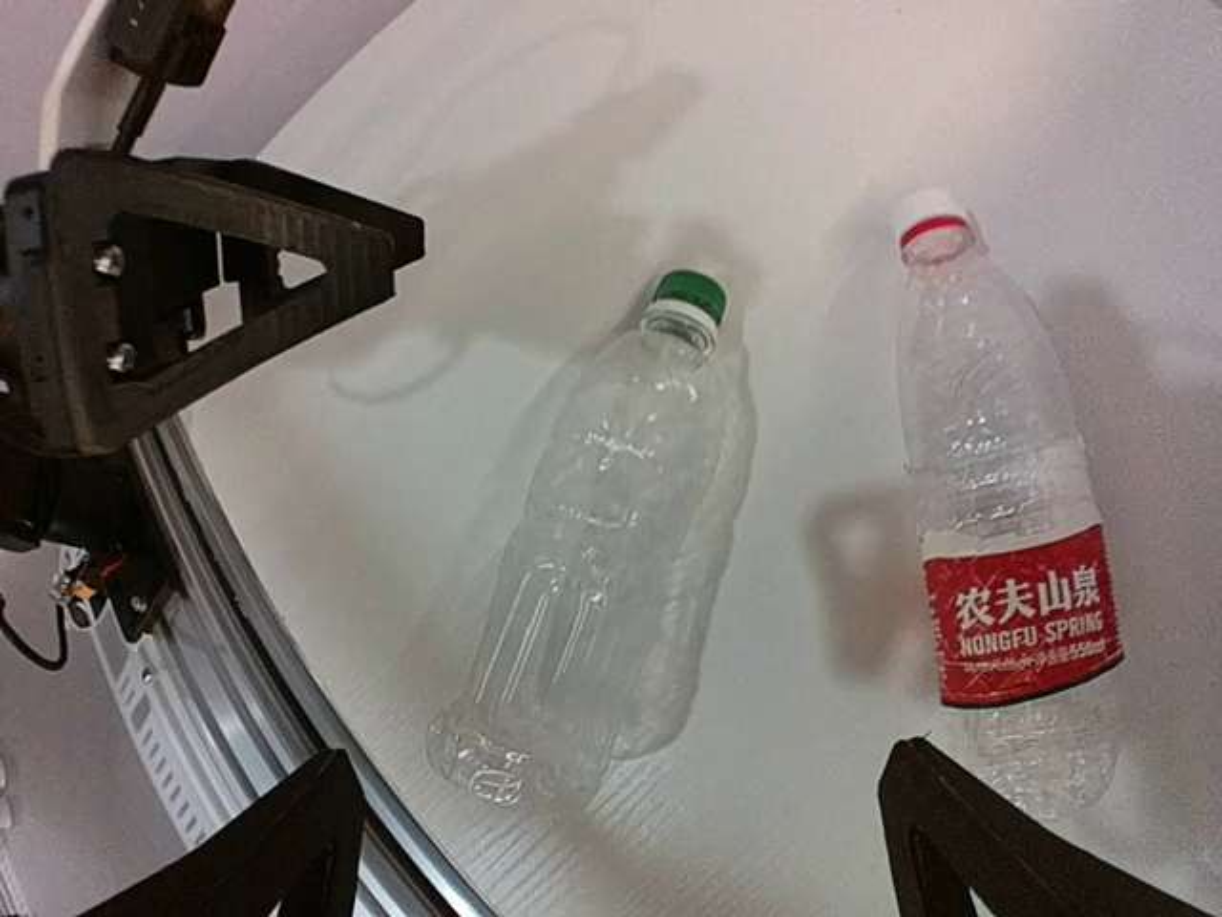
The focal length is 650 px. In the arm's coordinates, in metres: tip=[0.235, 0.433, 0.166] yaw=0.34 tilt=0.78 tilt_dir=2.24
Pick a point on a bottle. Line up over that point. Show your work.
Bottle: at (1012, 533)
Going straight down, the gripper lands at: (743, 702)
Error right in the picture ≈ 0.095 m
Error up in the picture ≈ 0.049 m
Picture right, in the arm's axes = (cos(yaw), sin(yaw)) = (cos(0.34), sin(0.34)) = (0.943, 0.333)
Picture up, in the arm's axes = (-sin(yaw), cos(yaw)) = (-0.333, 0.943)
Move = error right × picture right + error up × picture up = 0.095 × (0.943, 0.333) + 0.049 × (-0.333, 0.943) = (0.073, 0.078) m
Goal = tip + move = (0.235, 0.433) + (0.073, 0.078) = (0.308, 0.511) m
Distance to move = √(0.073² + 0.078²) = 0.107 m
Lined up before moving (within 0.02 m)? 0.107 ≥ 0.02, so no
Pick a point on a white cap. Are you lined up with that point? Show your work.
White cap: at (923, 205)
Going straight down, the gripper lands at: (743, 702)
Error right in the picture ≈ 0.091 m
Error up in the picture ≈ 0.178 m
Picture right, in the arm's axes = (cos(yaw), sin(yaw)) = (cos(0.34), sin(0.34)) = (0.943, 0.333)
Picture up, in the arm's axes = (-sin(yaw), cos(yaw)) = (-0.333, 0.943)
Move = error right × picture right + error up × picture up = 0.091 × (0.943, 0.333) + 0.178 × (-0.333, 0.943) = (0.027, 0.198) m
Goal = tip + move = (0.235, 0.433) + (0.027, 0.198) = (0.262, 0.631) m
Distance to move = √(0.027² + 0.198²) = 0.200 m
Lined up (within 0.02 m)? 0.200 ≥ 0.02, so no
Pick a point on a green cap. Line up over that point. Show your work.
Green cap: at (690, 287)
Going straight down, the gripper lands at: (743, 702)
Error right in the picture ≈ -0.007 m
Error up in the picture ≈ 0.162 m
Picture right, in the arm's axes = (cos(yaw), sin(yaw)) = (cos(0.34), sin(0.34)) = (0.943, 0.333)
Picture up, in the arm's axes = (-sin(yaw), cos(yaw)) = (-0.333, 0.943)
Move = error right × picture right + error up × picture up = -0.007 × (0.943, 0.333) + 0.162 × (-0.333, 0.943) = (-0.061, 0.150) m
Goal = tip + move = (0.235, 0.433) + (-0.061, 0.150) = (0.174, 0.583) m
Distance to move = √((-0.061)² + 0.150²) = 0.162 m
Lined up before moving (within 0.02 m)? 0.162 ≥ 0.02, so no
